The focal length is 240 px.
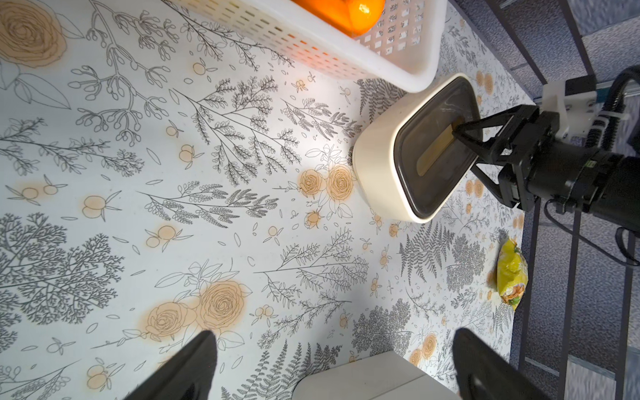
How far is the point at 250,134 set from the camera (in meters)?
0.234

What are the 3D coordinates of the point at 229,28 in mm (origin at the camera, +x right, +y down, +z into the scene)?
(-76, -137, 212)

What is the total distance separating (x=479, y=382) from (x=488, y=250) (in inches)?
21.70

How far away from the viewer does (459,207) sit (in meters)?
0.448

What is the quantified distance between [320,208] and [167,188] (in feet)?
0.480

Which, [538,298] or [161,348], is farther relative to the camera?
[538,298]

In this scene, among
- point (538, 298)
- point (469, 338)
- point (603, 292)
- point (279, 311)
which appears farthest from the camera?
point (538, 298)

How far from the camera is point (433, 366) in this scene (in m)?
0.422

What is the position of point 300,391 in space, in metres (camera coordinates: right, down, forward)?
(-0.021, 0.193, 0.262)

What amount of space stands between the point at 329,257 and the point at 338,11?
22.8 centimetres

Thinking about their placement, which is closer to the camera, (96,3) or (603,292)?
(96,3)

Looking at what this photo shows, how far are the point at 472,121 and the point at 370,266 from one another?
0.219 meters

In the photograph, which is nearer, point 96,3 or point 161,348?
point 96,3

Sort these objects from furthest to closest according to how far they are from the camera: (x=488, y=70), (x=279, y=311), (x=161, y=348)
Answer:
(x=488, y=70) > (x=279, y=311) > (x=161, y=348)

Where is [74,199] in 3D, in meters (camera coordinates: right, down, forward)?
(-0.166, 0.000, 0.173)

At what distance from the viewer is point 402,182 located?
249mm

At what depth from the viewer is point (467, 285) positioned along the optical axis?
1.562 ft

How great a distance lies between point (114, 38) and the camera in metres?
0.180

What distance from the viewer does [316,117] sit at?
0.893ft

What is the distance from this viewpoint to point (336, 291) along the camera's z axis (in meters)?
0.298

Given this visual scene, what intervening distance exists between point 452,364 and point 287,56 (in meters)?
0.562

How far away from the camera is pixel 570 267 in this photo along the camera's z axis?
59.5 centimetres

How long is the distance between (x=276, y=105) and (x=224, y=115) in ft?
0.171
